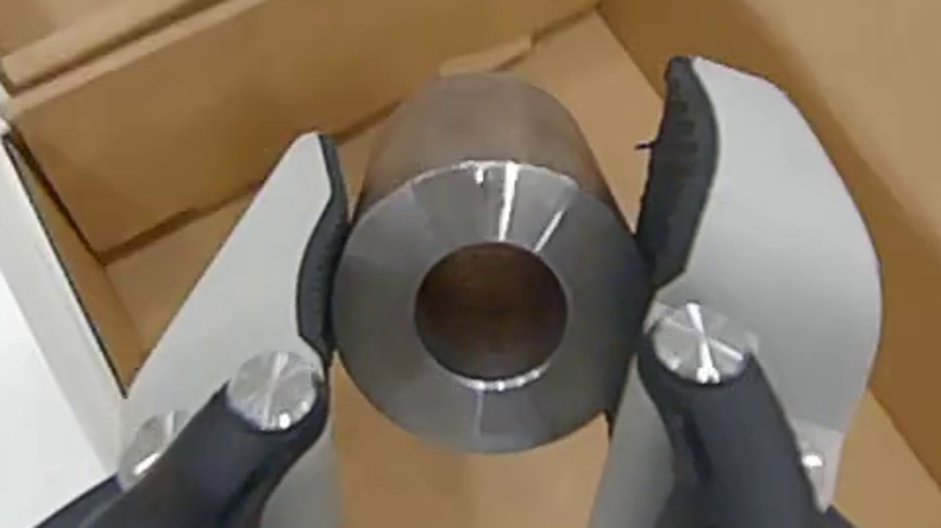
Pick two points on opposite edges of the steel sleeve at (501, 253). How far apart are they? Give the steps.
Real size ≈ 4.6 cm
Edges: (445, 445), (548, 94)
Size in the image = sqrt((548 - 445)^2 + (445 - 94)^2) = 366 px
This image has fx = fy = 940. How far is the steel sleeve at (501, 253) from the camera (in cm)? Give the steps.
Distance from the camera = focal length * real size / size in the image = 940 * 4.6 / 366 = 11.8 cm
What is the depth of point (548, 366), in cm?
11.1
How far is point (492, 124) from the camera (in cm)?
11.6
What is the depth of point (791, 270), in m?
0.093
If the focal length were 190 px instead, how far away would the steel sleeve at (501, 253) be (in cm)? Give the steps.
Distance from the camera = focal length * real size / size in the image = 190 * 4.6 / 366 = 2.4 cm
